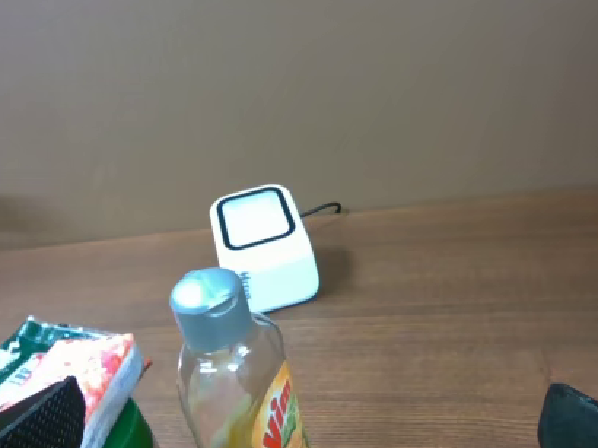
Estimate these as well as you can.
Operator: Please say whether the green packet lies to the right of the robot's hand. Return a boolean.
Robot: false
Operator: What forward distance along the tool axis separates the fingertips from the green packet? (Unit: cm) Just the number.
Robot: 15.1
